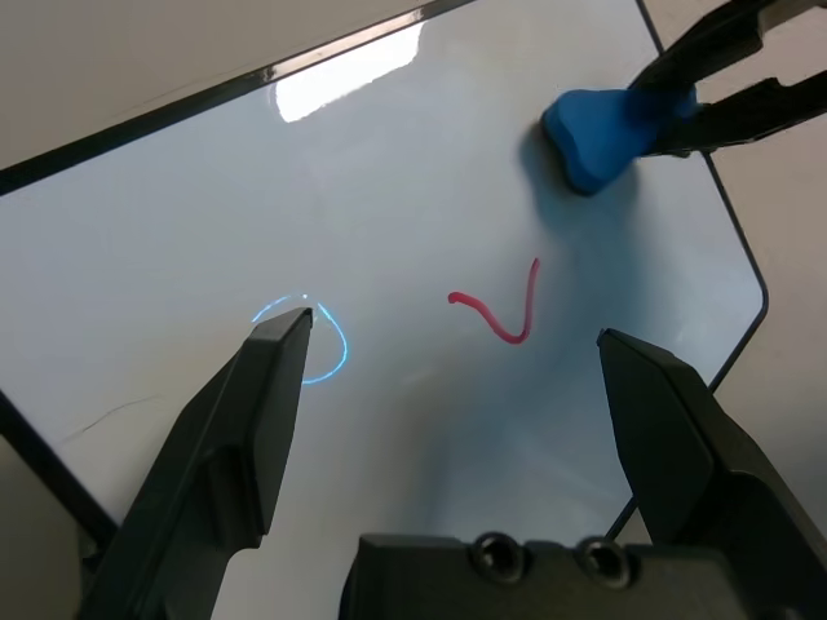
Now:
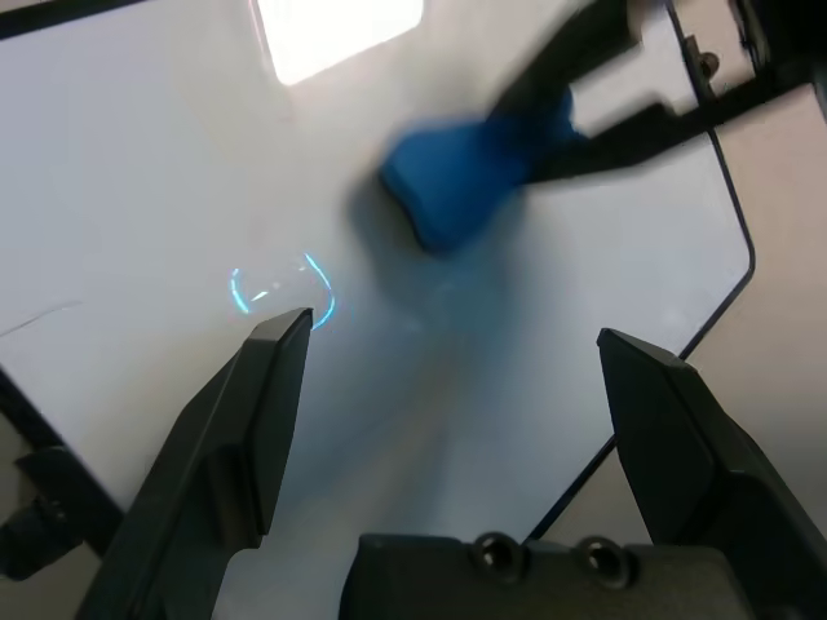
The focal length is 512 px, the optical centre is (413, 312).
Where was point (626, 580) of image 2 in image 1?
on the gripper
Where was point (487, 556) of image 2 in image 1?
on the gripper
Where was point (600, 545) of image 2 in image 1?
on the gripper
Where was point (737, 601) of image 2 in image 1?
on the gripper
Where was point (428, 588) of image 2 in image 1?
on the gripper
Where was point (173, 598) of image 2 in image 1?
on the gripper
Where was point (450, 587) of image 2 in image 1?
on the gripper
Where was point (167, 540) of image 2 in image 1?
on the gripper
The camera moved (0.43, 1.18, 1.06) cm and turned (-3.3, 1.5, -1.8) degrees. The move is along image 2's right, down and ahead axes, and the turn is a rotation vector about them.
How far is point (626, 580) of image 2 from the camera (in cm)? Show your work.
Match in image 1: it moves with the camera, so can't triangulate
Depth by eye ~ 5.8 cm
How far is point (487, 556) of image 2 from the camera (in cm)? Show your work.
Match in image 1: it moves with the camera, so can't triangulate
Depth by eye ~ 6.0 cm
